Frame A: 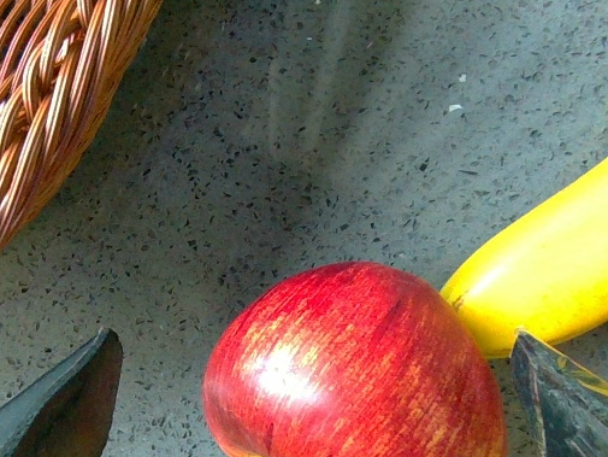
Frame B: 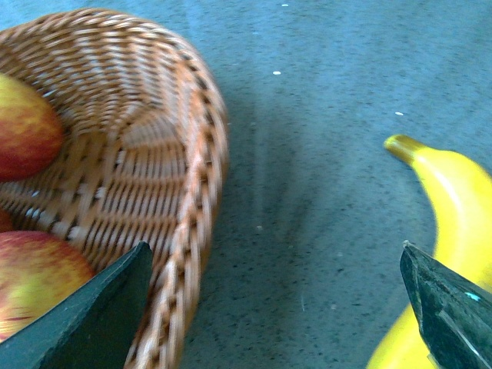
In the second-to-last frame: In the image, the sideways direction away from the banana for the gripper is left.
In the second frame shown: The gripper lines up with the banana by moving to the right.
